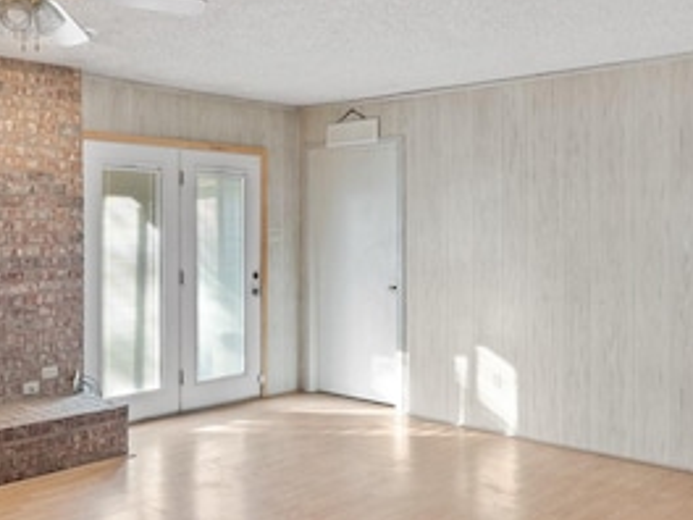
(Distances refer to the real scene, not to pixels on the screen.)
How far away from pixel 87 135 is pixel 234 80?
107 cm

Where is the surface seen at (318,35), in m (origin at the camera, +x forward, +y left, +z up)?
(4.74, 0.17, 1.16)

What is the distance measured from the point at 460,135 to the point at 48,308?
122 inches

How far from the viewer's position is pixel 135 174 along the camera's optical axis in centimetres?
601

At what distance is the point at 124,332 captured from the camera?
594 centimetres

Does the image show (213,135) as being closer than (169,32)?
No

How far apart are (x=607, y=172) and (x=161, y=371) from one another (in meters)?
3.17

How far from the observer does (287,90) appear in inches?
257

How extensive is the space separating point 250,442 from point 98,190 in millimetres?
1961

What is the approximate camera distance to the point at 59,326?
5356 millimetres

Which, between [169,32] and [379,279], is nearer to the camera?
[169,32]

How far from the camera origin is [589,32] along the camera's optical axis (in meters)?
4.91

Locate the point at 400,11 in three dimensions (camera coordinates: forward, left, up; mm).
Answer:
(4314, -220, 1144)

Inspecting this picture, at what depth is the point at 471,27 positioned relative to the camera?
469cm

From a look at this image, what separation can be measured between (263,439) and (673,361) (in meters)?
2.47

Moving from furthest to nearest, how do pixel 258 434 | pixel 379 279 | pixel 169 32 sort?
1. pixel 379 279
2. pixel 258 434
3. pixel 169 32

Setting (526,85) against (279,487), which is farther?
(526,85)

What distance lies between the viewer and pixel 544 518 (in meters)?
4.49

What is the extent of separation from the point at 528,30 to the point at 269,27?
130 centimetres

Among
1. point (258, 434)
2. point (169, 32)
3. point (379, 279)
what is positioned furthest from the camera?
point (379, 279)

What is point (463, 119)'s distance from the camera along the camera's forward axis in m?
6.51

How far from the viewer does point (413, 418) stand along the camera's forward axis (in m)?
6.72

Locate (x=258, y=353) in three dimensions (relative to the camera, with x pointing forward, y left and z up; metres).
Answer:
(7.09, 0.72, -0.75)
